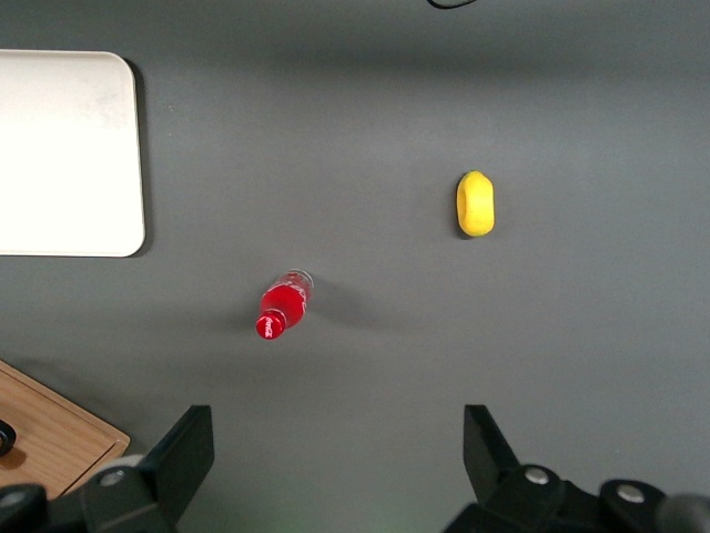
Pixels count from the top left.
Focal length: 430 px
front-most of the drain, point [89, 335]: No drain in this image.
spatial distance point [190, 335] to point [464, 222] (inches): 16.6
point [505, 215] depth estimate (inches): 23.6
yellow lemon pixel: [477, 204]
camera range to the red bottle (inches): 18.2
